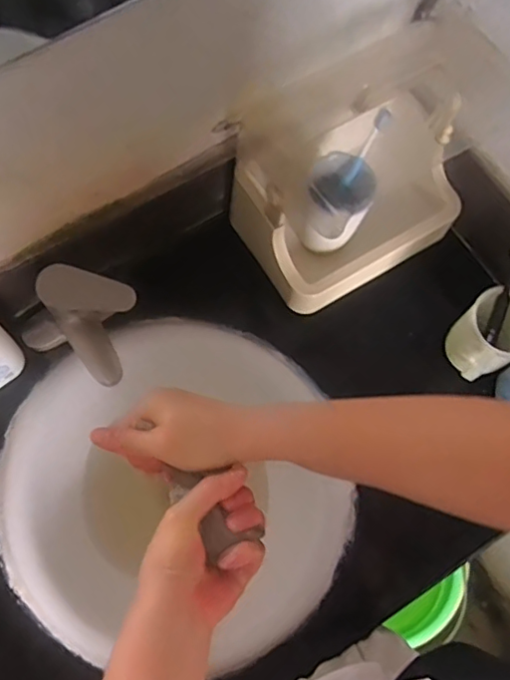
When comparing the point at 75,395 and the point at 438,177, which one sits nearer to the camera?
the point at 75,395

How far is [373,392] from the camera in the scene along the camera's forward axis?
78.1 centimetres

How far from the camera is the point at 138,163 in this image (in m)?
0.64

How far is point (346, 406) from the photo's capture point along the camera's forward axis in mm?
410

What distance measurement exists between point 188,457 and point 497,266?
56.3 cm

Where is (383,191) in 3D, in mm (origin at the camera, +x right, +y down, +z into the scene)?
(175, -200, 819)

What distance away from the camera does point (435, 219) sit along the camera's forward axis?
77.3cm

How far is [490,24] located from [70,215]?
481 millimetres

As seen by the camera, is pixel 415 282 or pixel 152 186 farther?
pixel 415 282

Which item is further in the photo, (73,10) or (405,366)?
(73,10)

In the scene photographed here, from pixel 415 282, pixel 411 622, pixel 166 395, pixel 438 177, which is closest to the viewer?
pixel 166 395

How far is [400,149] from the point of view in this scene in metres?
0.78

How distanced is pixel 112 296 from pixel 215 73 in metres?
0.25

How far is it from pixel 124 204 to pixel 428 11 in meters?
0.40

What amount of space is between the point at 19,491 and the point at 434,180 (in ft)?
2.10

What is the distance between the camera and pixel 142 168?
0.65 m

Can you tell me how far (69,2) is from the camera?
4.712ft

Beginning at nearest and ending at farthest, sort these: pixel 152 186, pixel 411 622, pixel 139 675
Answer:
pixel 139 675 → pixel 152 186 → pixel 411 622

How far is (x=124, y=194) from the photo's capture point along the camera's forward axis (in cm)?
65.9

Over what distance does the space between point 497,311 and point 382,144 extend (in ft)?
0.88

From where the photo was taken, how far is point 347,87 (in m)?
0.62

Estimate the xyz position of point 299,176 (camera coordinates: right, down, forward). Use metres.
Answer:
(0.044, -0.165, 0.608)

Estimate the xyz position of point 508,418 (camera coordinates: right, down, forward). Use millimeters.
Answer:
(163, 51, 379)
